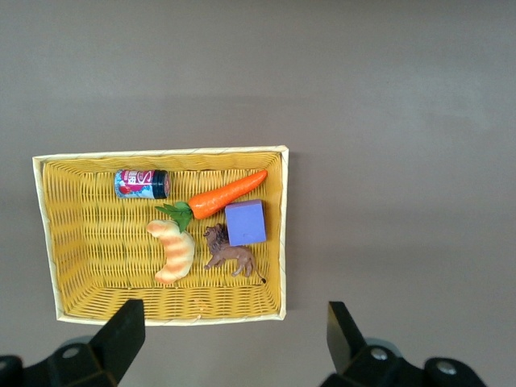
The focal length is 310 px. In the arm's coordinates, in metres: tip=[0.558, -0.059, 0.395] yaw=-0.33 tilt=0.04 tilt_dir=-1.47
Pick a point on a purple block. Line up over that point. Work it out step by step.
Purple block: pixel (244, 215)
Spot straight below the gripper: (247, 195)
Offset right in the picture ≈ -0.004 m
Offset up in the picture ≈ -0.025 m
Picture right, in the arm's axes = (cos(yaw), sin(yaw)) = (cos(-0.33), sin(-0.33)) = (0.946, -0.324)
Picture up, in the arm's axes = (-sin(yaw), cos(yaw)) = (0.324, 0.946)
Move = offset right * picture right + offset up * picture up = -0.004 * (0.946, -0.324) + (-0.025) * (0.324, 0.946) = (-0.012, -0.022) m
New position = tip + move = (0.558, -0.059) + (-0.012, -0.022) = (0.546, -0.081) m
Distance to move = sqrt((-0.012)^2 + (-0.022)^2) = 0.025 m
Lined up to begin with (within 0.02 m)? 0.025 >= 0.02, so no
